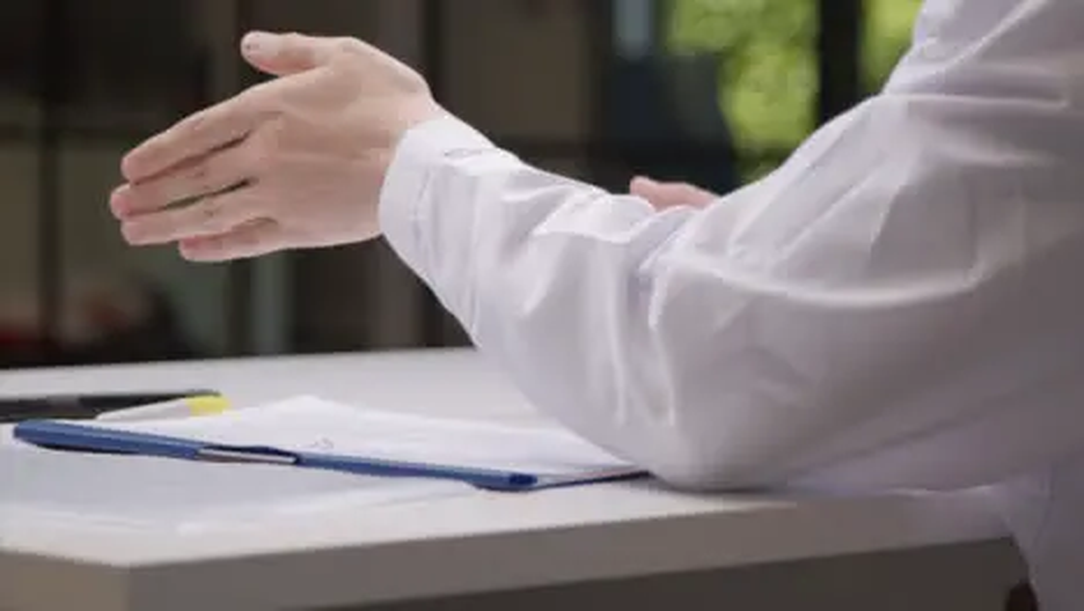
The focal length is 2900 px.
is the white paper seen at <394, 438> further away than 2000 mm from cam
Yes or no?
no
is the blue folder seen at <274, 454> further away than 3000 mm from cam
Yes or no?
no
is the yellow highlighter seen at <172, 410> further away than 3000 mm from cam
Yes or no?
no
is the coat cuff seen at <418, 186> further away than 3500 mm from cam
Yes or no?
no
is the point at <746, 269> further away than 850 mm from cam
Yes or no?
yes
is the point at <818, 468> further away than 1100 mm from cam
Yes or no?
yes
